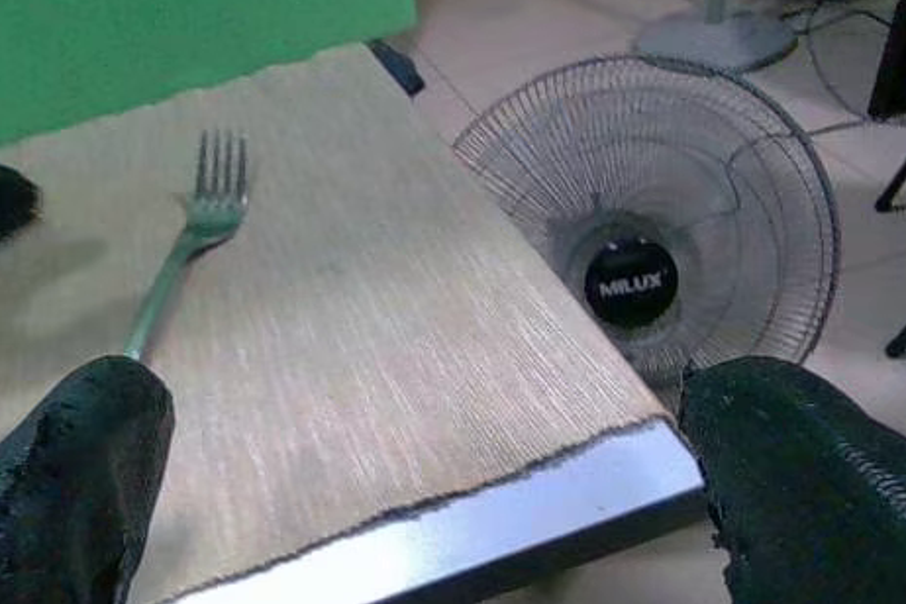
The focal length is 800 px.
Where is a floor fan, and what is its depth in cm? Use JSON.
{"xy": [640, 222], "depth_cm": 76.4}
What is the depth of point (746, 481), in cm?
8.2
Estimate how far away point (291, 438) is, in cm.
22.9
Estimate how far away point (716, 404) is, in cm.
9.0
